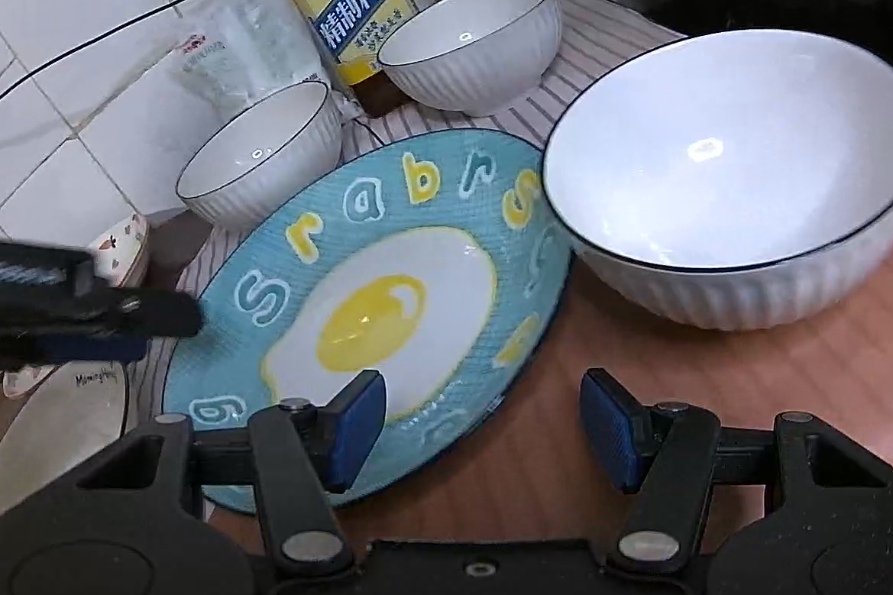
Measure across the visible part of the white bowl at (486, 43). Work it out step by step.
True size ≈ 10.1 cm
Edges: (402, 90), (560, 9)
Size in the image = sqrt((560 - 402)^2 + (90 - 9)^2) = 178 px
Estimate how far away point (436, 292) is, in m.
0.242
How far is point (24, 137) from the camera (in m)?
0.394
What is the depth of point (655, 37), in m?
0.333
